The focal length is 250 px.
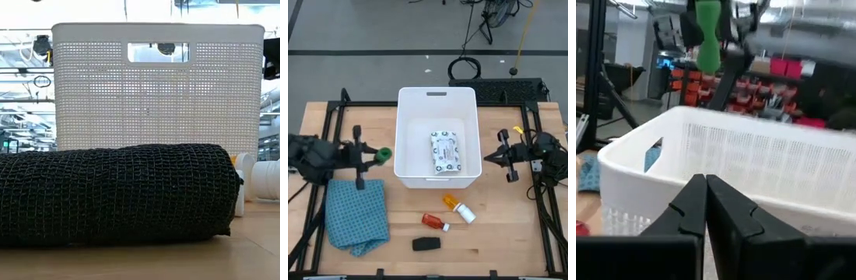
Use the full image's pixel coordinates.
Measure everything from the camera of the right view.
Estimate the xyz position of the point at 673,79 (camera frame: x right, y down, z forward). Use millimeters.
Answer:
(-433, -617, 2509)

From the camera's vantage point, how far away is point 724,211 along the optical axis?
7.3 centimetres

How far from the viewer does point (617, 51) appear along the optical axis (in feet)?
15.568

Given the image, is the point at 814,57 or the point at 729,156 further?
the point at 814,57

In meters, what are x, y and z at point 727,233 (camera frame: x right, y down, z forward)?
(0.003, 0.026, 0.072)

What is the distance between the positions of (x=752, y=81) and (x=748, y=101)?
162mm

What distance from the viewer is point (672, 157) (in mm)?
354

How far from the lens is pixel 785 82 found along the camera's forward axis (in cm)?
203.7

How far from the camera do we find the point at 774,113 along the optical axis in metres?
2.089

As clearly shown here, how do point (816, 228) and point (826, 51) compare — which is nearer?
point (816, 228)

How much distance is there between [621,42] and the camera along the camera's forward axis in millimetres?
4703

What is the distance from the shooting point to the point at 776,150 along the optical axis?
0.406 meters

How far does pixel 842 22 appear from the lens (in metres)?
3.799

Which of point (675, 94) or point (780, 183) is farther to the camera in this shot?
point (675, 94)

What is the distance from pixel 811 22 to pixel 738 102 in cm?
248.0

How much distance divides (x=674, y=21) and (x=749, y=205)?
433 mm

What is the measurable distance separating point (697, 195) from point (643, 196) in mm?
51
